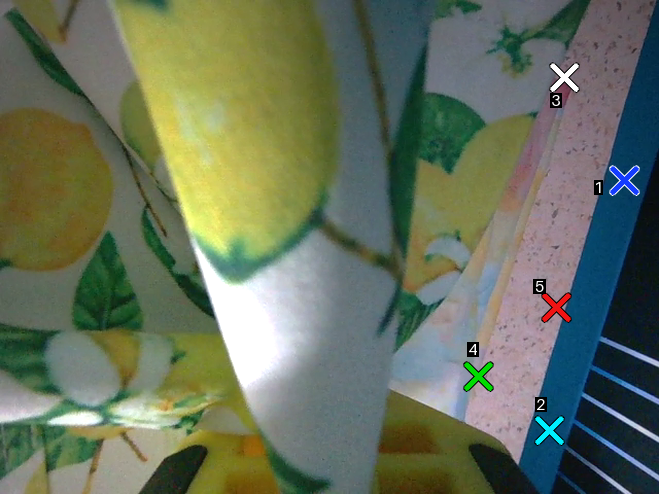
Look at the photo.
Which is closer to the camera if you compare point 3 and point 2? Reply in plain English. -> Measured from the camera, the closer of point 3 and point 2 is point 3.
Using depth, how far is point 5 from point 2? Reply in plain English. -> The vector from point 5 to point 2 has a length of 8.6 centimetres.
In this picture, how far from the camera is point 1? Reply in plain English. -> Point 1 appears at a camera distance of 20.6 centimetres.
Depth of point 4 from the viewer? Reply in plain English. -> In camera coordinates, point 4 has a depth of 19.1 centimetres.
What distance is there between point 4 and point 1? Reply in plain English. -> The segment joining point 4 and point 1 has a length of 12.7 centimetres.
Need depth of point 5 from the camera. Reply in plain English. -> The depth of point 5 is 20.2 centimetres.
